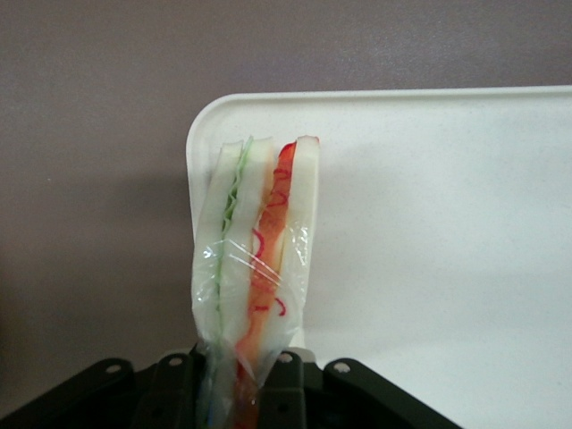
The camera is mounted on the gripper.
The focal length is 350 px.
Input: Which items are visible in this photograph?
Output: A wrapped sandwich, a white tray and a black gripper.
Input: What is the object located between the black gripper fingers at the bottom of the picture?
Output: It is a sandwich in clear plastic wrapping.
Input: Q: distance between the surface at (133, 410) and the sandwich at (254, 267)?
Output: Just about 0.06 metres.
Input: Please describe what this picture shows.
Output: A black gripper holds a plastic-wrapped sandwich over the corner of a white tray resting on a plain greyish-brown surface.
